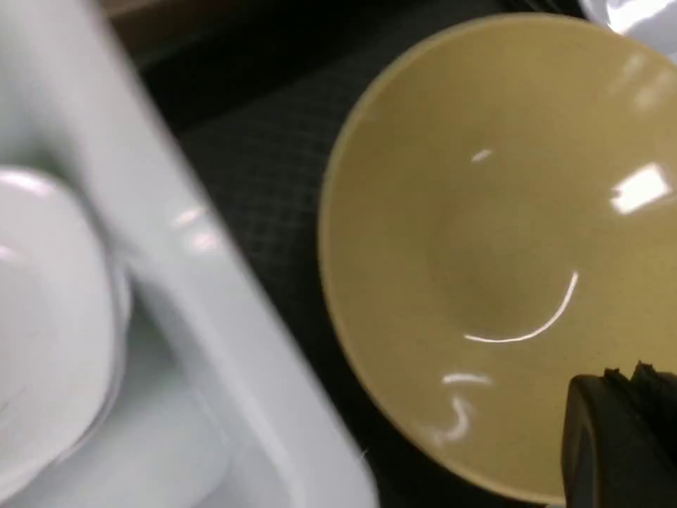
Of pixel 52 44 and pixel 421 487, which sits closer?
pixel 52 44

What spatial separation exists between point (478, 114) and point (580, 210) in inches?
3.15

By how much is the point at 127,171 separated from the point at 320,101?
185 millimetres

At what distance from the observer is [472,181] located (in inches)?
13.63

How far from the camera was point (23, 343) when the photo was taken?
0.899ft

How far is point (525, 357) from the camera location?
12.84 inches

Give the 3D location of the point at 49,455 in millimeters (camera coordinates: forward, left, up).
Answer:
(252, 110, -77)

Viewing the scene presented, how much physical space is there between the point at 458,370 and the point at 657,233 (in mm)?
129

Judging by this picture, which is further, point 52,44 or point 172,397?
point 172,397

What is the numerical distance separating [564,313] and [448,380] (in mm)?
82

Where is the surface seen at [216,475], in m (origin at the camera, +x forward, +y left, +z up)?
(0.307, 0.058, -0.105)

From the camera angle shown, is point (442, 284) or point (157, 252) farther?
point (442, 284)

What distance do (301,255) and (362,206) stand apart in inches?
2.18

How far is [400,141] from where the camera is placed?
1.019 feet

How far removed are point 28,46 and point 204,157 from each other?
0.480 ft

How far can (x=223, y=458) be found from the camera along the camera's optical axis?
30.9cm

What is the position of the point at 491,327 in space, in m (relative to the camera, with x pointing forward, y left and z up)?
(0.334, -0.081, -0.039)

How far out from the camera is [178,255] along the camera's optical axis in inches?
7.59

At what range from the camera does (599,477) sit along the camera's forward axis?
8.6 cm

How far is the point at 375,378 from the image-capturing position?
0.267 m

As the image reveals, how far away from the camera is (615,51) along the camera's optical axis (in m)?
0.314
